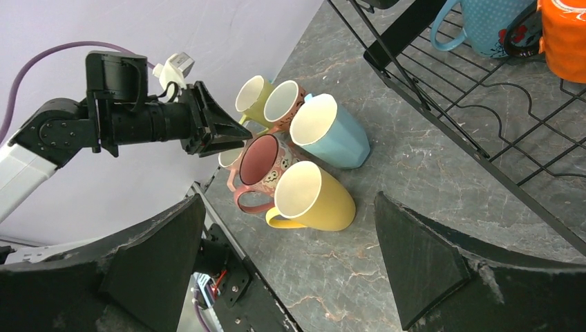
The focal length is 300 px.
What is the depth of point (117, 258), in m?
0.075
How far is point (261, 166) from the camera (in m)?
0.452
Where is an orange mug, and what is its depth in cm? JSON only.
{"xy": [562, 41], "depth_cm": 26.6}
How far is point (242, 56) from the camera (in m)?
0.787
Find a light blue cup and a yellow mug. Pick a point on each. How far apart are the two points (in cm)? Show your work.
Light blue cup: pixel (326, 131), depth ≈ 38.6 cm
Yellow mug: pixel (306, 183), depth ≈ 41.0 cm
Offset across the image ≈ 7.2 cm
Depth offset = 41.0 - 38.6 = 2.4 cm
Total distance = √(offset across the image² + depth offset²) = √(7.2² + 2.4²) = 7.6 cm
